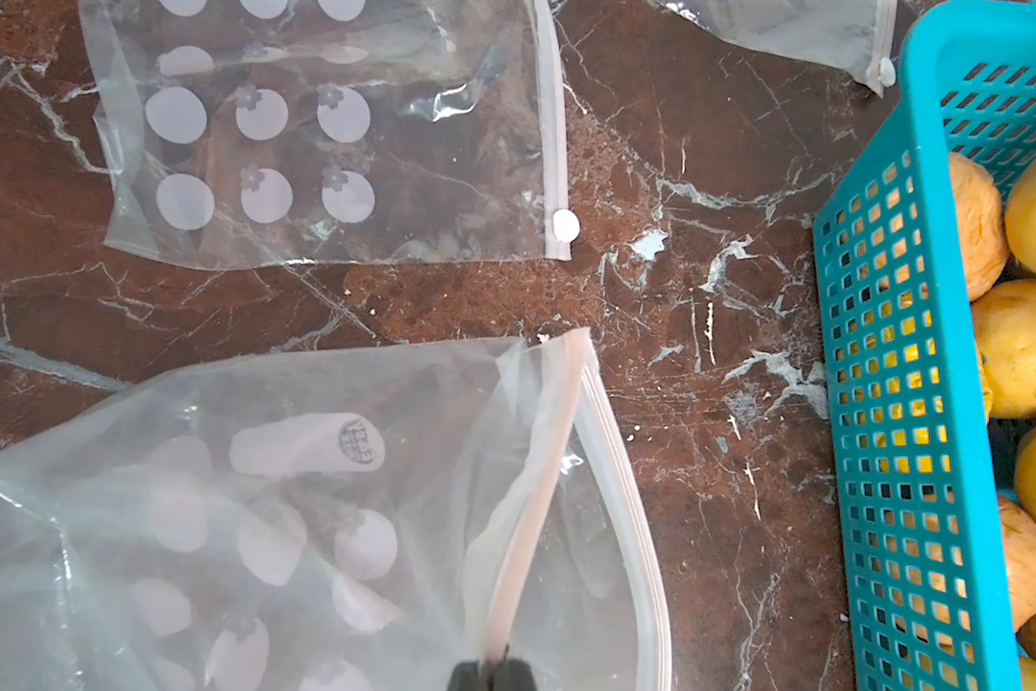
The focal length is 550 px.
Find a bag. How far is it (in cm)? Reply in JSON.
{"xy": [324, 53], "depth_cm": 28.0}
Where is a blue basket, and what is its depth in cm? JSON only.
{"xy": [1011, 70], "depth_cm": 23.3}
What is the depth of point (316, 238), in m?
0.27
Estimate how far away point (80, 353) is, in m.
0.25
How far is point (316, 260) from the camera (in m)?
0.27
